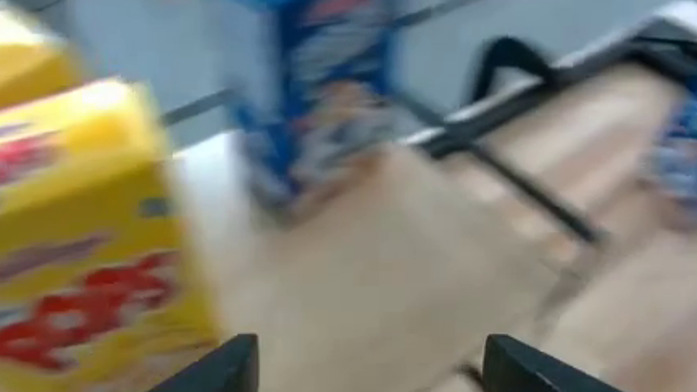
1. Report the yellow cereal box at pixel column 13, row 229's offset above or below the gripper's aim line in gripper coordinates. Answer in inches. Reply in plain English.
The TCP, moving up or down in gripper coordinates to center on the yellow cereal box at pixel column 13, row 229, needs to go 0.9 inches up.
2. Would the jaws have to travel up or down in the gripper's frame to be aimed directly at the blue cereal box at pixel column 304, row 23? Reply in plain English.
For pointing at the blue cereal box at pixel column 304, row 23, the required vertical shift in the gripper's frame is up.
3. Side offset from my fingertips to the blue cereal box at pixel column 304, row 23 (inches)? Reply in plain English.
Measured sideways from the fingers, the position of the blue cereal box at pixel column 304, row 23 is 0.8 inches left.
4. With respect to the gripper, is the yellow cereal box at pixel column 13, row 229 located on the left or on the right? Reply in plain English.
To center on the yellow cereal box at pixel column 13, row 229, the arm must translate left.
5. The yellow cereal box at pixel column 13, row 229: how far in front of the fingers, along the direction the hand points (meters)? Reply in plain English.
The remaining forward travel before the fingers are even with the yellow cereal box at pixel column 13, row 229 is 0.022 meters.
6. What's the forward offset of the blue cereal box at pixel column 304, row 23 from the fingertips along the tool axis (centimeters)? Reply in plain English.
Only counting the approach direction, the blue cereal box at pixel column 304, row 23 is forward of the fingertip plane by 11.7 centimeters.
